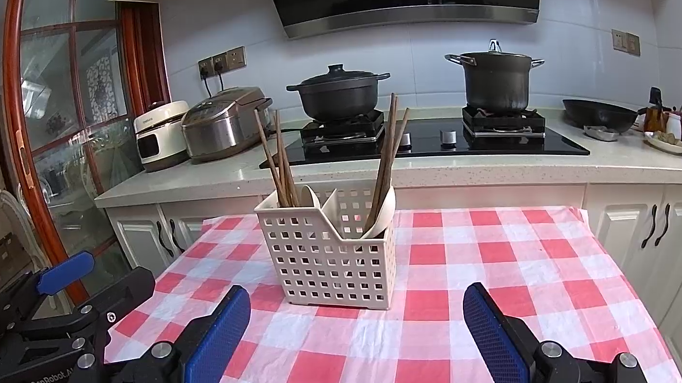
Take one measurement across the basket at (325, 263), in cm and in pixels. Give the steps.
Actual span ≈ 16.1 cm
Edges: (322, 182), (328, 304)
Apparent span = √((328 - 322)² + (304 - 182)²) = 122 px
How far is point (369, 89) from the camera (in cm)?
77.6
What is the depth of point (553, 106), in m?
0.948
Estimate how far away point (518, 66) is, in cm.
62.4
